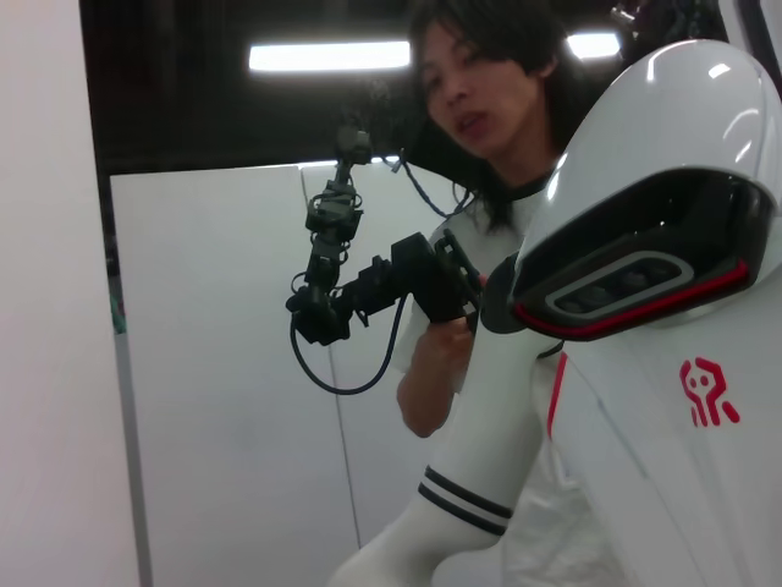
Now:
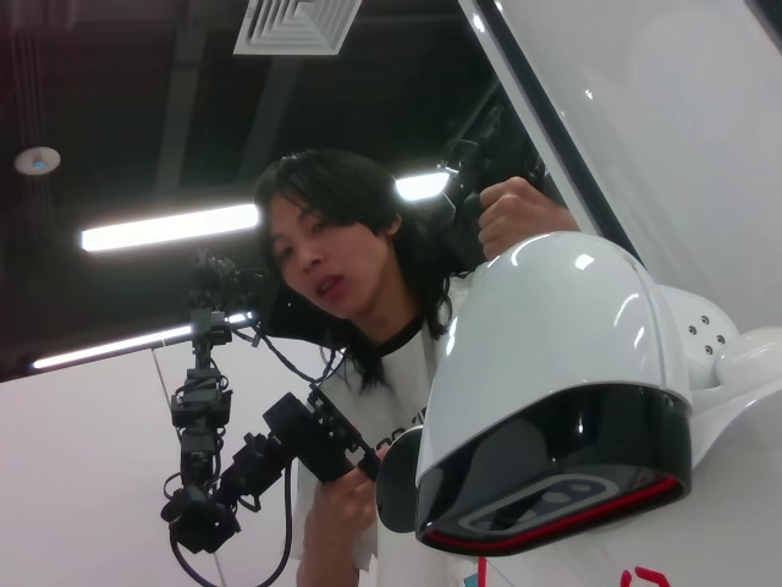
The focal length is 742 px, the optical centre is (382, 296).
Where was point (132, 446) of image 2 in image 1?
[272, 250]
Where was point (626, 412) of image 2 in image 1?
[715, 200]
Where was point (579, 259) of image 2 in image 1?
[714, 68]
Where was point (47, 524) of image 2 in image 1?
[192, 300]
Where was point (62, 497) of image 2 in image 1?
[208, 281]
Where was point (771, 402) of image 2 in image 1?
out of view
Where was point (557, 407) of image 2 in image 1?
[654, 192]
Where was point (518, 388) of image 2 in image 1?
[624, 175]
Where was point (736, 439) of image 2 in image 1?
out of view
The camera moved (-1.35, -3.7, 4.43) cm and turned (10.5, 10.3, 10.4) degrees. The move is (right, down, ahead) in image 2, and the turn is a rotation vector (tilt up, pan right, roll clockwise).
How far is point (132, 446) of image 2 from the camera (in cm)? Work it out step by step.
In image 1: (272, 250)
Lens distortion: small
With the camera's turn undone = (272, 250) rotated by (-10.5, -10.3, -10.4) degrees = (135, 422)
Parallax in y = 422 - 446 = -24 px
Pixels from centre = 422 - 296 = 126 px
Depth = (focal length * move down - pixels from centre * move ahead) / parallax = (742 * (-3.7) - 126 * 4.43) / (-24) = (-2745.4 - 558.18) / (-24) = -3303.58 / (-24) = 137.6 cm
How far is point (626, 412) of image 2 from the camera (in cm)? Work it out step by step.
In image 1: (715, 200)
Lens distortion: small
With the camera's turn undone = (715, 200) rotated by (-10.5, -10.3, -10.4) degrees = (554, 295)
Parallax in y = 295 - 412 = -117 px
Pixels from centre = 295 - 296 = -1 px
Depth = (focal length * move down - pixels from centre * move ahead) / parallax = (742 * (-3.7) - (-1) * 4.43) / (-117) = (-2745.4 - (-4.43)) / (-117) = -2740.97 / (-117) = 23.4 cm
